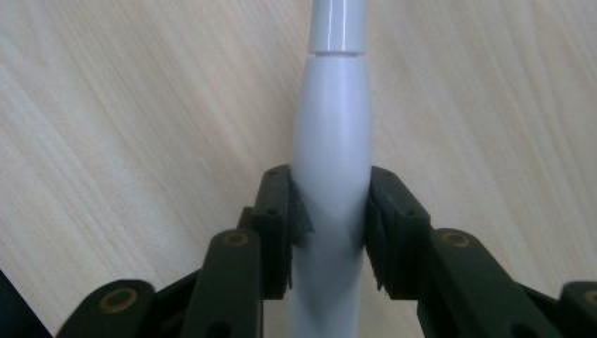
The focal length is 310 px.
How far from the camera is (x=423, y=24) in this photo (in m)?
0.14

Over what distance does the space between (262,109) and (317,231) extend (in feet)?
0.23

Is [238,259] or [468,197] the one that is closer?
[238,259]

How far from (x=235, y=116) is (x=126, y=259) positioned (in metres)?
0.08

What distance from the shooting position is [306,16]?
0.447 ft

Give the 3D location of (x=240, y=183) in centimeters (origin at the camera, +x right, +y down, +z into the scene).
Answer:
(-2.6, 0.7, 14.0)

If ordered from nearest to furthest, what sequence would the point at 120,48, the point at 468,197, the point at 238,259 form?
1. the point at 238,259
2. the point at 120,48
3. the point at 468,197

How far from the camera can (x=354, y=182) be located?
0.277ft

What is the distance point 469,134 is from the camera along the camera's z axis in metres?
0.15

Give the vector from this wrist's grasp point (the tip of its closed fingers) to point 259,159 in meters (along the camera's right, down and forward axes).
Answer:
(-0.026, -0.011, 0.027)

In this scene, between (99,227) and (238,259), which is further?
(99,227)

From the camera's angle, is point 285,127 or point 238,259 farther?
point 285,127

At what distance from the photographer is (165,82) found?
0.437 ft

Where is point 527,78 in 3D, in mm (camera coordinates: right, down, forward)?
(111, -44, 148)

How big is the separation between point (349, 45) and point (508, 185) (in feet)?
0.41

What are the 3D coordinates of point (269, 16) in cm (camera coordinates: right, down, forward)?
(-1.2, -6.7, 13.4)

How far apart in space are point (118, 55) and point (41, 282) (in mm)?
107

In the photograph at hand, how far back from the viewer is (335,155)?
82mm

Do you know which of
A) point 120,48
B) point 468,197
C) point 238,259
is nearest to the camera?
point 238,259

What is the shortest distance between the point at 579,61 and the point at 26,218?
26.9 cm

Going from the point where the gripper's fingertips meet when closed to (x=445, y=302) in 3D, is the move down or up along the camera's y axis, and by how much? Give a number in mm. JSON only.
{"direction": "down", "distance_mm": 21}

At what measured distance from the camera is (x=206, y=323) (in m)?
0.05

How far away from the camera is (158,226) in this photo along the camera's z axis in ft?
0.46

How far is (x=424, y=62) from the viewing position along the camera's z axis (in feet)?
0.47

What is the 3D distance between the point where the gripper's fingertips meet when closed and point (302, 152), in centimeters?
3.0

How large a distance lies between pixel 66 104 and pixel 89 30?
1.30 inches

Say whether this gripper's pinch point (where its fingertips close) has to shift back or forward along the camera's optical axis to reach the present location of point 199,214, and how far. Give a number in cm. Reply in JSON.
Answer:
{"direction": "forward", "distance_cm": 2.7}
